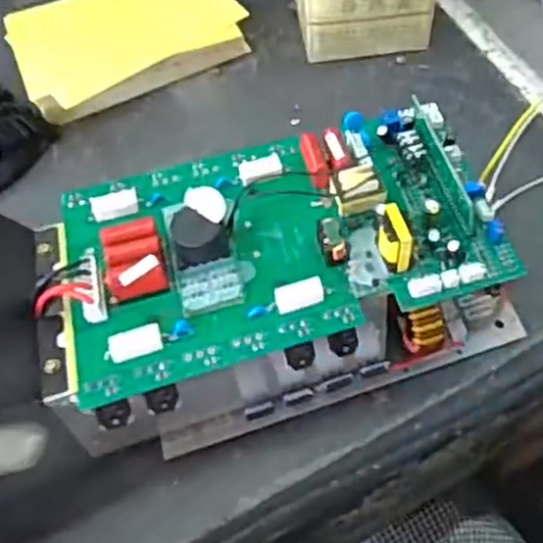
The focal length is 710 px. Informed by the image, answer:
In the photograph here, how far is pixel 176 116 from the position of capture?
0.556 m

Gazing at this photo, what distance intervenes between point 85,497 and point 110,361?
10.7cm

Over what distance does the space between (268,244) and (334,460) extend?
13.3 centimetres

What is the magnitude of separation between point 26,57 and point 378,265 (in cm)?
33.5

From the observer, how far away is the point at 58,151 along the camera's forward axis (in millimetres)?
547

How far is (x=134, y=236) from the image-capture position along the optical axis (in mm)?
371

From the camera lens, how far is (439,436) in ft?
1.423

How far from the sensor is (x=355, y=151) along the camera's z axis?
402mm

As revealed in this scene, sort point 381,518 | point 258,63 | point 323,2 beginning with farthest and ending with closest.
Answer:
1. point 258,63
2. point 323,2
3. point 381,518

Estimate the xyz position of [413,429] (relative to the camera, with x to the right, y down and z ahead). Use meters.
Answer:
(0.084, 0.090, 0.430)

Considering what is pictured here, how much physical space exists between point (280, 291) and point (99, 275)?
0.089 metres

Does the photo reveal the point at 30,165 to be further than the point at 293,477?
Yes

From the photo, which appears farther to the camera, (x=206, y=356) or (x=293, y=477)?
(x=293, y=477)

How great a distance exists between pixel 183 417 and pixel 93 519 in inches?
2.66

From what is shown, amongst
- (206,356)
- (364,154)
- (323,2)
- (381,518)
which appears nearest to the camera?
(206,356)

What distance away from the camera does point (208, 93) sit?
1.855 ft

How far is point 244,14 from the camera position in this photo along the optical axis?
0.568 meters

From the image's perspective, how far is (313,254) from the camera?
0.379 m

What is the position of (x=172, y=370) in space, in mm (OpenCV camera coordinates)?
(-44, 44, 356)

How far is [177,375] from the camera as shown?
356 mm

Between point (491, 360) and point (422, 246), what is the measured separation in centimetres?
11.2

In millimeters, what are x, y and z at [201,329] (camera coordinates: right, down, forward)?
(-32, 26, 363)
